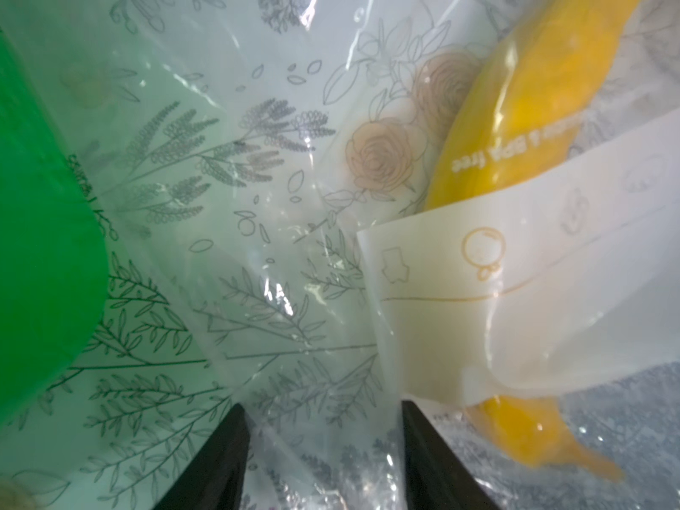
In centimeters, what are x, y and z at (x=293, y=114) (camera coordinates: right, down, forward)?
(-1.8, -4.9, 10.5)

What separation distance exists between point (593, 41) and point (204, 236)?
0.140 m

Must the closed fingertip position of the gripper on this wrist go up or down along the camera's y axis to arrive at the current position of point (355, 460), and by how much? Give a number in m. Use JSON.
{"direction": "down", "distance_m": 0.019}

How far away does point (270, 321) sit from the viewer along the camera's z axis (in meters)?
0.100

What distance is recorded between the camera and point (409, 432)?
0.282 feet

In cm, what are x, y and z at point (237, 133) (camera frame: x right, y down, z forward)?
(-3.7, -4.1, 10.1)

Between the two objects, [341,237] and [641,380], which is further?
[641,380]

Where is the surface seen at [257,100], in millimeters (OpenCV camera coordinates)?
(-31, -53, 103)

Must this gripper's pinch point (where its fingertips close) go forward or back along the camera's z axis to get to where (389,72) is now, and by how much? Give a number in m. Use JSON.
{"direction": "forward", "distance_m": 0.018}

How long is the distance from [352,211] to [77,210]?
0.092 metres

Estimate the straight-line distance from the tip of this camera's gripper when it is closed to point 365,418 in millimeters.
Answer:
19

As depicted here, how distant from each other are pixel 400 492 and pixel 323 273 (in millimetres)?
79

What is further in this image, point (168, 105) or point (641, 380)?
point (641, 380)

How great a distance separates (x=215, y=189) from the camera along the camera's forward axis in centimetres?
9.8

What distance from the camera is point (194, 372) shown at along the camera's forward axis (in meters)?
0.094

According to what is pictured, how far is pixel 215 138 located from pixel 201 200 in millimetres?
22

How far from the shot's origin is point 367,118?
0.364 ft

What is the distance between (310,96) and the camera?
0.107 meters

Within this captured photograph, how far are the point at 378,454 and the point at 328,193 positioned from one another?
9.0cm

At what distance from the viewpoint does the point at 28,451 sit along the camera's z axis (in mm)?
82

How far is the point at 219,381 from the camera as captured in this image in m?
0.095

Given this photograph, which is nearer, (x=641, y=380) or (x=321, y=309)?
(x=321, y=309)

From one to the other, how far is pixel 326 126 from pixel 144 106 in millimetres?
64

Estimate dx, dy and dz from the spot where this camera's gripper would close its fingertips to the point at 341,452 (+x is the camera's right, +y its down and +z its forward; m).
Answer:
(0.007, 0.016, 0.007)

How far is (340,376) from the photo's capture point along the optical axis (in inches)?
4.08
